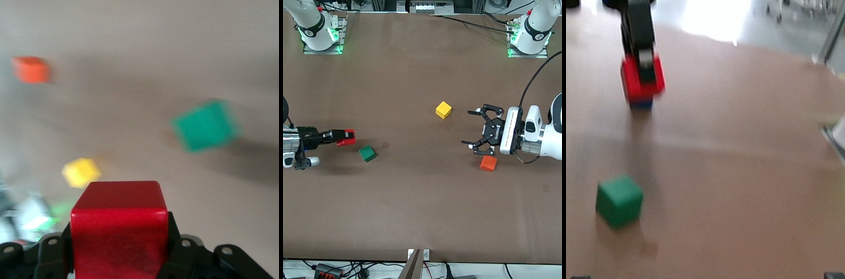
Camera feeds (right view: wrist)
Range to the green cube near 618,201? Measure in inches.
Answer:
roughly 22.2 inches
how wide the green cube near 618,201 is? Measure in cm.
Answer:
roughly 7.9 centimeters
